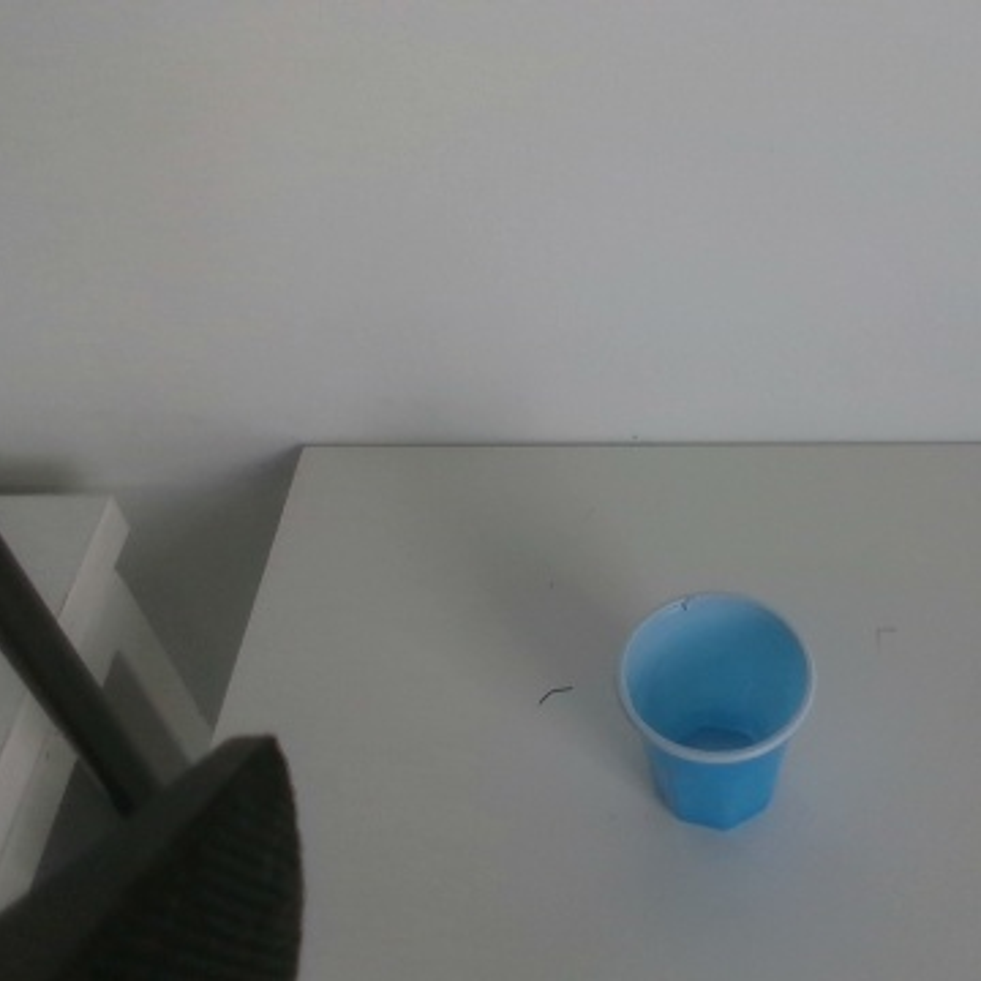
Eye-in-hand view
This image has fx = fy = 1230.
Input: If this photo were cut into a left photo and a right photo, which one, right or left, would the cup mostly be missing from?
Output: Left.
Input: A vertical line starts at the photo's centre and slides sideways. To reach a side edge without ever crossing the cup, which way should it slide, right or left?
Output: Left.
